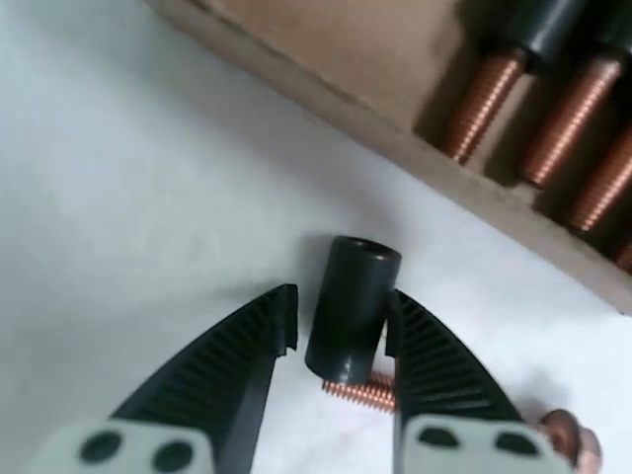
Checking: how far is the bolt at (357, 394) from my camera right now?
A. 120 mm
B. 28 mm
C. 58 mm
A
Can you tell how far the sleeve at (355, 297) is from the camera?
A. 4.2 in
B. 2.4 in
A
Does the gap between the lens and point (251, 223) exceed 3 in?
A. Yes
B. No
A
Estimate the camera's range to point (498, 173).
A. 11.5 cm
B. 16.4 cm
A
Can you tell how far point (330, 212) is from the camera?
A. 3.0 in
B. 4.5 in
B
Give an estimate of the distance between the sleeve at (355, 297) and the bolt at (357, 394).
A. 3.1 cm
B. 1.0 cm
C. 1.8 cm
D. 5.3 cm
A
